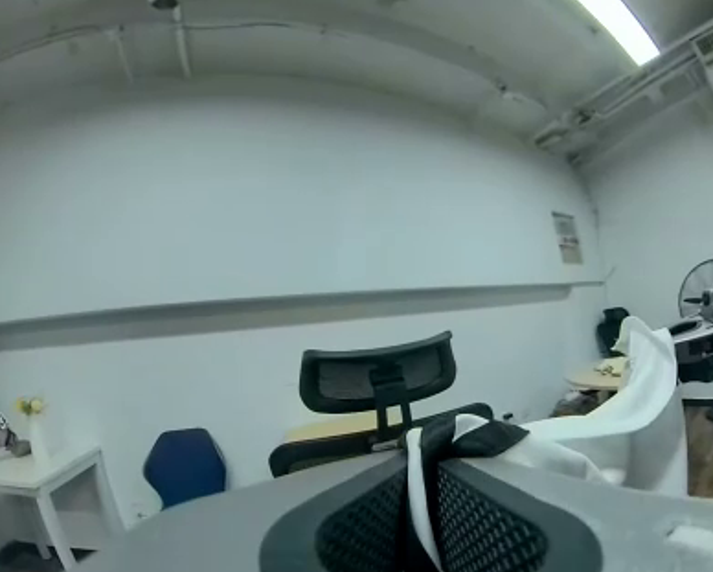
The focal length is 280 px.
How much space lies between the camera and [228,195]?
5.227 ft

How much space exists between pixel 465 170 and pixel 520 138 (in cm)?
105.7

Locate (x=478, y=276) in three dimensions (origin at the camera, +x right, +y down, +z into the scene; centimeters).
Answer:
(90.6, -7.9, 193.8)

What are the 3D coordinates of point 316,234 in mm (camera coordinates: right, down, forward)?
(-238, -306, 1682)

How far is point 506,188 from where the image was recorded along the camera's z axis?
7.214 ft

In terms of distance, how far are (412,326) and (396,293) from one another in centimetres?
25.7

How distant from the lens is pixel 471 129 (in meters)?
2.23

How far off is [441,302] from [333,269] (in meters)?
0.84

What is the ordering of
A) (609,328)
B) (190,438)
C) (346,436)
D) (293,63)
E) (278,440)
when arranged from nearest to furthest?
(346,436) → (190,438) → (278,440) → (293,63) → (609,328)

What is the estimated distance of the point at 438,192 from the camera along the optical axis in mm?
1977

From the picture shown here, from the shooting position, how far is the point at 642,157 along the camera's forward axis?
185.2cm

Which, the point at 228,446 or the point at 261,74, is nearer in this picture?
the point at 228,446

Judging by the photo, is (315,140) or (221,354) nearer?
(221,354)

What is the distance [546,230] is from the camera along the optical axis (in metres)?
2.26

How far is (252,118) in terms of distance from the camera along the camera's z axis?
5.654ft

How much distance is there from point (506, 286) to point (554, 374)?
108.5 centimetres

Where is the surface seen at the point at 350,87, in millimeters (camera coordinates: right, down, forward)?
(-111, -1549, 1975)

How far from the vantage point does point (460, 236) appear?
195.7cm

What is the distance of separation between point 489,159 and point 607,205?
1679mm

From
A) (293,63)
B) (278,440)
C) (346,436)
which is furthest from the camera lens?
(293,63)

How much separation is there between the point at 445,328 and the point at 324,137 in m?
1.59

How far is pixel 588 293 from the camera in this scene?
2385mm

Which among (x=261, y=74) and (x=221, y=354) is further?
(x=261, y=74)
